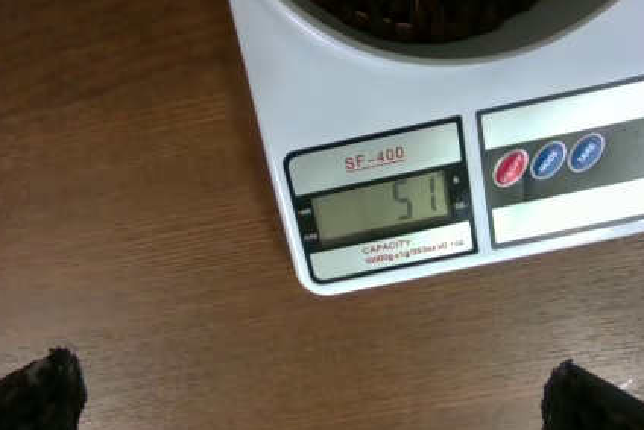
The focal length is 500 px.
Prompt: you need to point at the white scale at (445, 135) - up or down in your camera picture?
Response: For pointing at the white scale at (445, 135), the required shift in the wrist image is up.

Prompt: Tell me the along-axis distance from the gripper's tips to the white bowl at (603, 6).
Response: Along where the gripper points, the separation between its tips and the white bowl at (603, 6) is 57 millimetres.

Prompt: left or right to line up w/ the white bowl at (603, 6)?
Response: The white bowl at (603, 6) lies to the gripper's right.

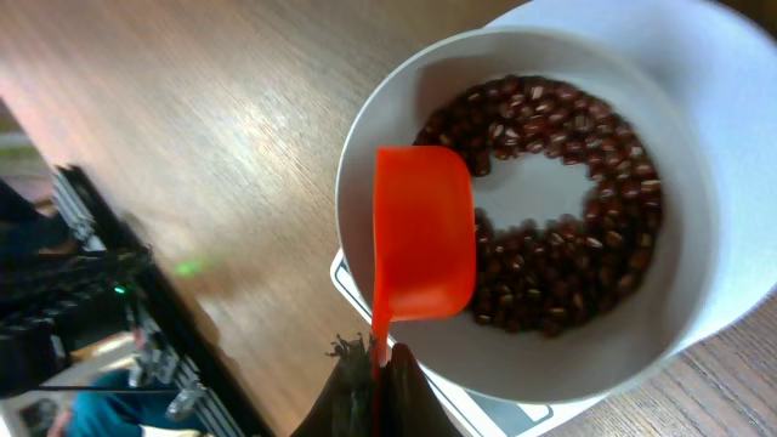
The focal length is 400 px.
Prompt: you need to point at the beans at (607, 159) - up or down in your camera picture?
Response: For pointing at the beans at (607, 159), the required shift in the wrist image is up.

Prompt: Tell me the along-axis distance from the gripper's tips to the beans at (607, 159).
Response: Along where the gripper points, the separation between its tips and the beans at (607, 159) is 61 millimetres.

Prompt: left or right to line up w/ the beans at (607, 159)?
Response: The beans at (607, 159) lies to the gripper's right.

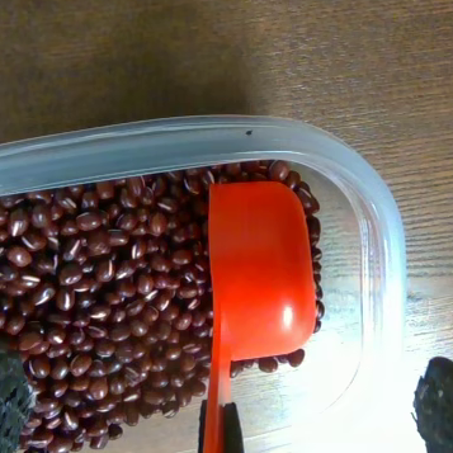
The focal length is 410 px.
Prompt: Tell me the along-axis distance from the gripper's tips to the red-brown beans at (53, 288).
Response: Along where the gripper points, the separation between its tips and the red-brown beans at (53, 288) is 36 millimetres.

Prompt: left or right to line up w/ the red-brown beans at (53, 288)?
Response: The red-brown beans at (53, 288) lies to the gripper's left.

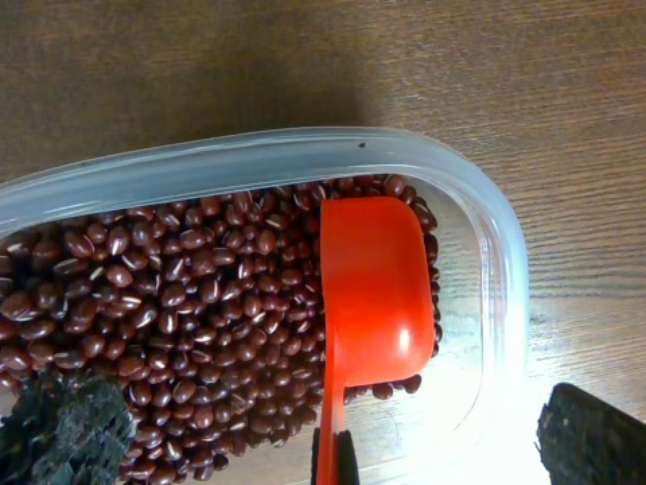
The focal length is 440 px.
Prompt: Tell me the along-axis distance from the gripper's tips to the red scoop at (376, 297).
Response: Along where the gripper points, the separation between its tips and the red scoop at (376, 297) is 33 millimetres.

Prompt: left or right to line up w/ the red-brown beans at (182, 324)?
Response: The red-brown beans at (182, 324) lies to the gripper's left.

